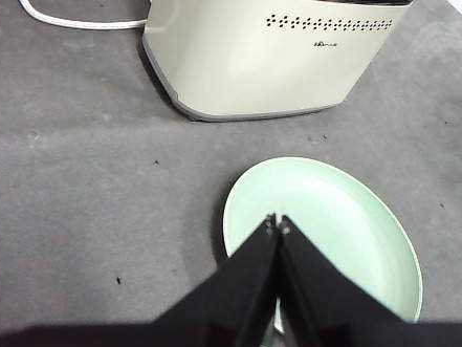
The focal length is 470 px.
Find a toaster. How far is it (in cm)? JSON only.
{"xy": [251, 37], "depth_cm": 42.2}
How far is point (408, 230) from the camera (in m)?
0.529
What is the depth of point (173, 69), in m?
0.473
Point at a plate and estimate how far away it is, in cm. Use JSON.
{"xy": [349, 223], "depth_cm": 48.3}
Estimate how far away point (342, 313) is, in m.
0.081
